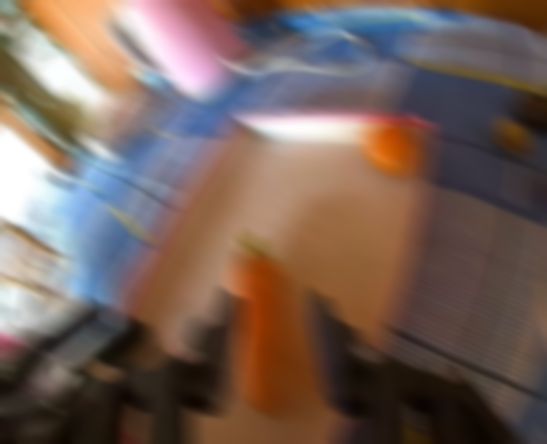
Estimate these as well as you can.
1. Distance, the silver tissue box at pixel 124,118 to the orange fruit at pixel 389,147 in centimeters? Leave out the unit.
51.8
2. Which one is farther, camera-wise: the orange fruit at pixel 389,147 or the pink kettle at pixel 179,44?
pink kettle
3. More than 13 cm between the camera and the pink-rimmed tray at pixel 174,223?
yes
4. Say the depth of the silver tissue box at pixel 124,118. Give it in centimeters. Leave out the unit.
47.9
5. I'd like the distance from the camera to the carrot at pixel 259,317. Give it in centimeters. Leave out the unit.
15.8
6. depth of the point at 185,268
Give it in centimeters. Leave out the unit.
23.1
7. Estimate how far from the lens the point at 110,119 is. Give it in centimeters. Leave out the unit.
45.6
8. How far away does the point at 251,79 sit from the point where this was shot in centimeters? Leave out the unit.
38.7
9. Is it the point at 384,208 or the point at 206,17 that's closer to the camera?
point at 384,208
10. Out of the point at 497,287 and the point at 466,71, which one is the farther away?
point at 466,71
